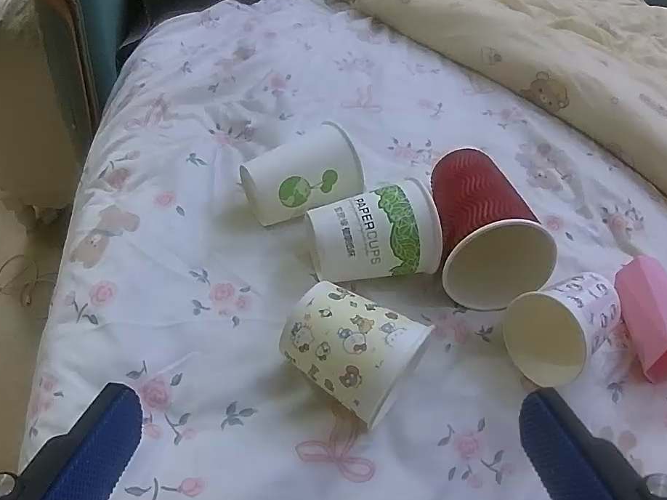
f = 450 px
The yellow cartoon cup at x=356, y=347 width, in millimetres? 73
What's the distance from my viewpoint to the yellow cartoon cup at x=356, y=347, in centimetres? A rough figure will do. 23
